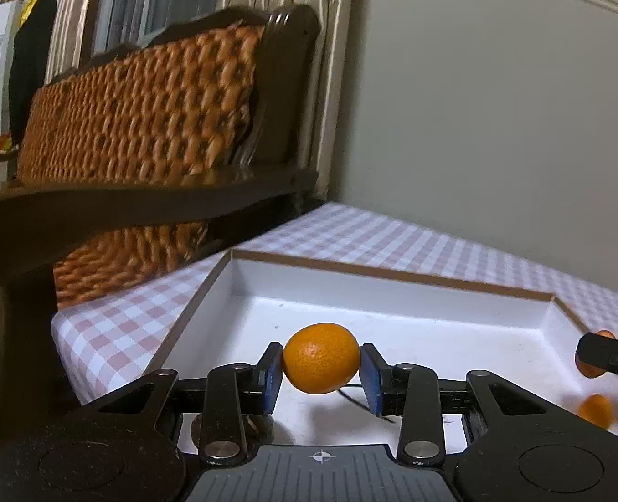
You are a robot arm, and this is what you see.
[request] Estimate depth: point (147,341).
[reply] 22.6 centimeters.
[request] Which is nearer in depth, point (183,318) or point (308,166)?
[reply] Point (183,318).
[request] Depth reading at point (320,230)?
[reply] 50.7 centimeters.
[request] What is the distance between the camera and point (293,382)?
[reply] 13.6 centimeters.
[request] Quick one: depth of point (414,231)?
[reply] 56.0 centimeters.
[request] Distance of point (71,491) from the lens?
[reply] 3.8 centimeters.
